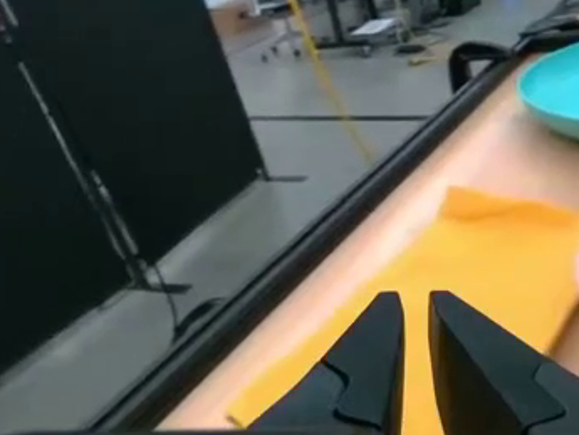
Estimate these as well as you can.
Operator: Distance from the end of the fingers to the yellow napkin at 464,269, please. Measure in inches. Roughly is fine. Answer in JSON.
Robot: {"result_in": 8}
